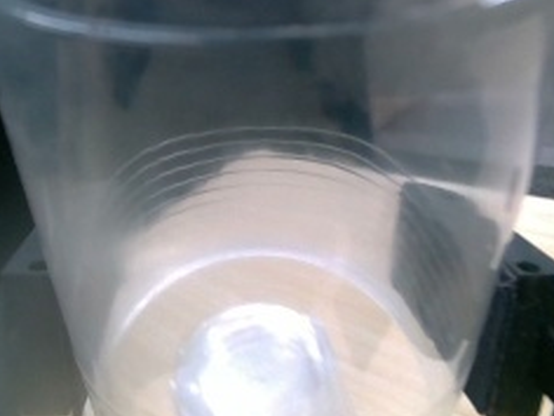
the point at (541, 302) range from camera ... 8.0 cm
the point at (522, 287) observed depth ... 7.9 cm
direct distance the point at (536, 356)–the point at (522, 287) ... 1.2 cm
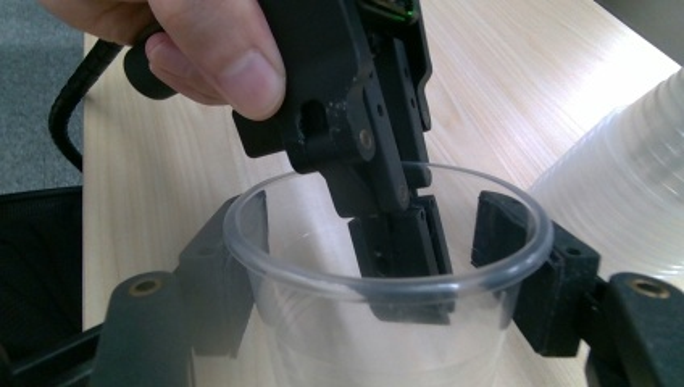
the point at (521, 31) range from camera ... 38.5 cm
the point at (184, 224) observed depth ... 18.8 cm
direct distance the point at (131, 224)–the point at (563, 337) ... 19.2 cm
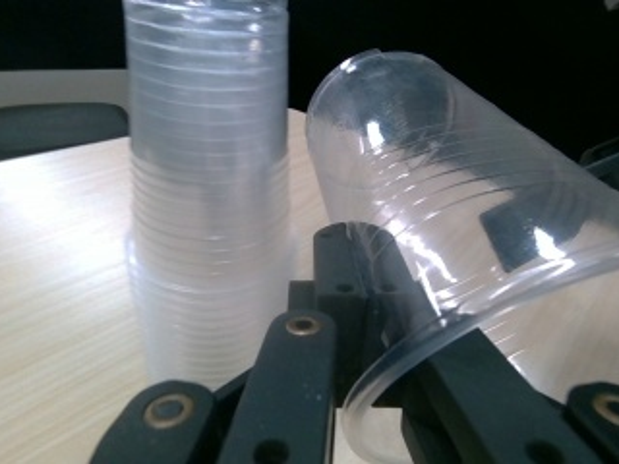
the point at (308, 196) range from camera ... 41.2 cm
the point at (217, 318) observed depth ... 15.9 cm
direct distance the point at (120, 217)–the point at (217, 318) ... 23.2 cm
